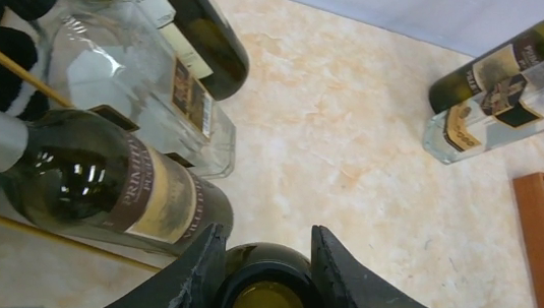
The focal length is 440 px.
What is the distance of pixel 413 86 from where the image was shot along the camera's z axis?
69.7 cm

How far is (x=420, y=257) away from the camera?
0.585m

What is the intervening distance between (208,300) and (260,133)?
0.437 metres

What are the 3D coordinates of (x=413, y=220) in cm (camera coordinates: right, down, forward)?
(19.4, 9.1, 60.0)

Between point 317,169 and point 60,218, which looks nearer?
point 60,218

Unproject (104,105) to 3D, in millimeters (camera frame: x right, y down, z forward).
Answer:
(-112, -32, 294)

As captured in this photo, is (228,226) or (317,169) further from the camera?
(317,169)

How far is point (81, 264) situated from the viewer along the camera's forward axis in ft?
1.226

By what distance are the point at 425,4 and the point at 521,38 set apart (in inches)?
6.45

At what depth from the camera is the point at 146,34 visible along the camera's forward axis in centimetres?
29.4

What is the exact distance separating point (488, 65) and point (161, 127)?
1.603ft

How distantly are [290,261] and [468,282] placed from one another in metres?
0.594

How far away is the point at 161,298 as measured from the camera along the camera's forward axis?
84mm

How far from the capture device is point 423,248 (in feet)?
1.947

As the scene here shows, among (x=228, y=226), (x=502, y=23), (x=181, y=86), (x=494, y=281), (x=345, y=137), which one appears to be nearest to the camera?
(x=181, y=86)

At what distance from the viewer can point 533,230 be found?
0.709 meters

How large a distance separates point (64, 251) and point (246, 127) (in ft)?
0.769

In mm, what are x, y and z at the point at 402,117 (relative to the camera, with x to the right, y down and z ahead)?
(193, -54, 658)

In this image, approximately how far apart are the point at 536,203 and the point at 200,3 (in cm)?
63.4

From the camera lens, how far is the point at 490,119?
571 millimetres

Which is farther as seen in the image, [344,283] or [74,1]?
[74,1]

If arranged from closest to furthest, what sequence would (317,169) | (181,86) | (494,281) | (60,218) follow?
(60,218)
(181,86)
(317,169)
(494,281)

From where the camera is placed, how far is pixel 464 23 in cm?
75.3
